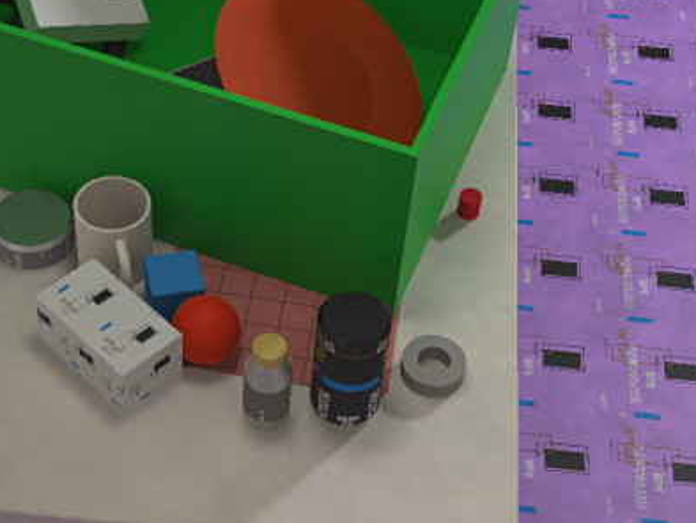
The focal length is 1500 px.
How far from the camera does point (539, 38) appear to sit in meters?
2.83

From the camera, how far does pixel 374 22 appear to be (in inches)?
64.23

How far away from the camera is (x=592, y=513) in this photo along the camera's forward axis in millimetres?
2142

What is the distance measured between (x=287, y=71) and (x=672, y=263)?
111.6 centimetres

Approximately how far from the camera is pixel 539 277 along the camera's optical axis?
2.43 m

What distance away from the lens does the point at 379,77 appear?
1.61m

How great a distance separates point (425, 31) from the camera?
1.72 metres

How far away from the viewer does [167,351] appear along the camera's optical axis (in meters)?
1.36

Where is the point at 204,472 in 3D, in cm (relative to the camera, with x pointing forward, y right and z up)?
(133.7, -12.9, -19.0)

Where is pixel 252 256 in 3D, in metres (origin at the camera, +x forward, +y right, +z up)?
(1.479, -0.095, 0.005)

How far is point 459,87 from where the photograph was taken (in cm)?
141.4

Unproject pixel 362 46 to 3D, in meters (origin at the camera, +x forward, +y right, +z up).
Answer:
(1.618, 0.015, 0.230)

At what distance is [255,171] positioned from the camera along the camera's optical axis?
1390 millimetres
